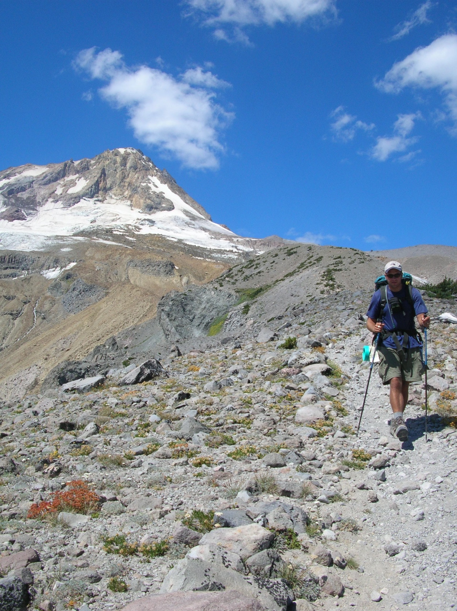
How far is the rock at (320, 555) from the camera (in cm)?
348.0
